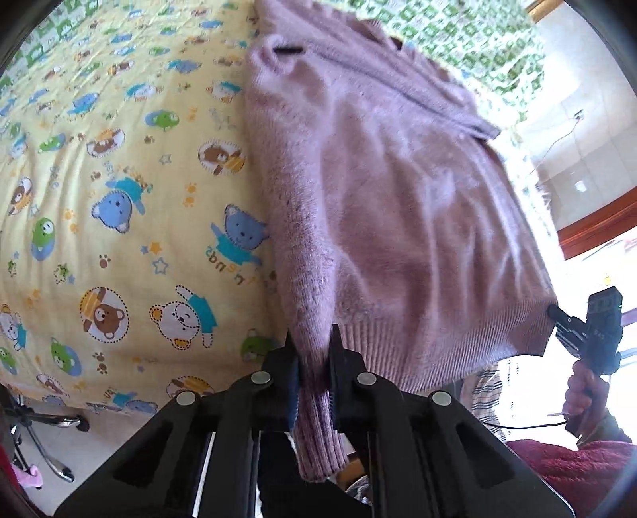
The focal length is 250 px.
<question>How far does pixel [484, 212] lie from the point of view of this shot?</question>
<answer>About 0.229m.</answer>
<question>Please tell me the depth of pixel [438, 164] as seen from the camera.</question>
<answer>About 0.222m.</answer>
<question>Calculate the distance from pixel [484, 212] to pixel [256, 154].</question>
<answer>About 0.249m.</answer>
